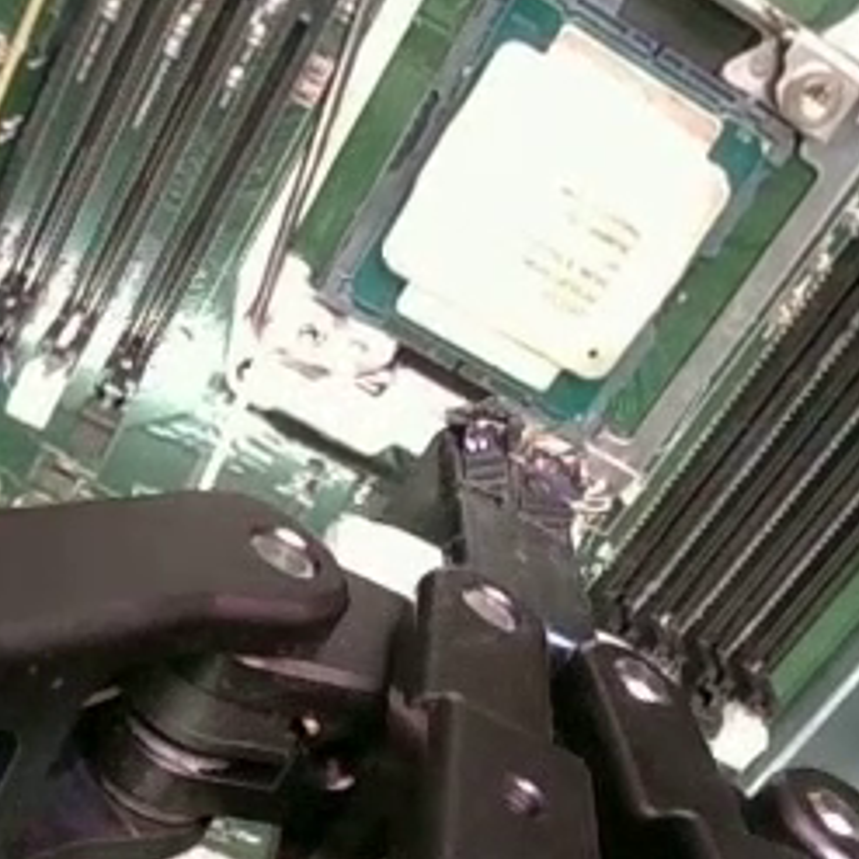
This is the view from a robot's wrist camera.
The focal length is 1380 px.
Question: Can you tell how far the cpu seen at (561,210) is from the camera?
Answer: ~207 mm

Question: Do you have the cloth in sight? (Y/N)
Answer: N

